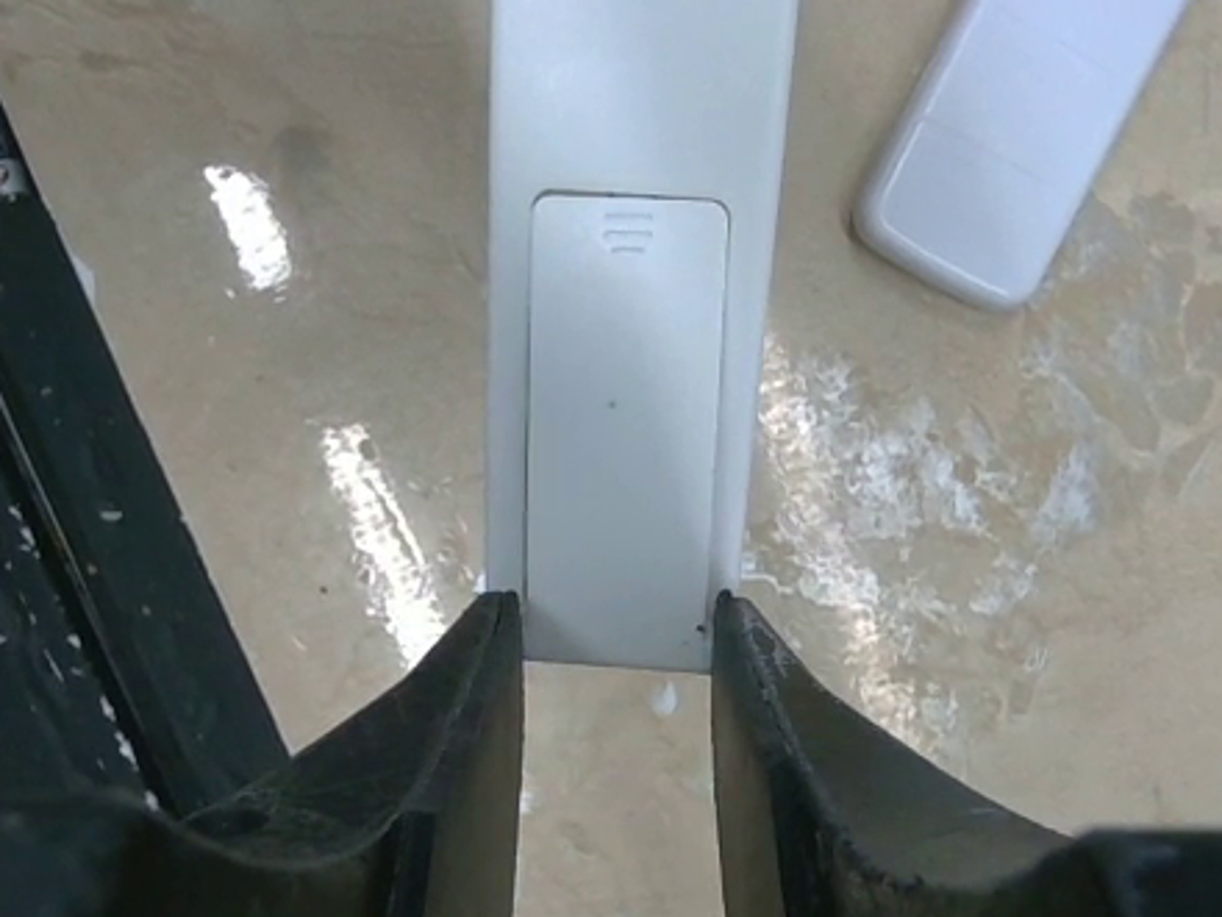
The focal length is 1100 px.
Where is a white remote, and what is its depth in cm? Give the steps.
Pixel: (976, 190)
Opposite edges: (965, 4), (1136, 96)
Apparent size = √((1136 − 965)² + (96 − 4)²) = 194 px
Physical size ≈ 5.2 cm
Distance = focal length × physical size ÷ apparent size = 1100 × 5.2 ÷ 194 = 29.5 cm
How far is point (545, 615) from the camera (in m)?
0.15
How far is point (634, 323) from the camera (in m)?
0.13
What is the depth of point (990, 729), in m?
0.33
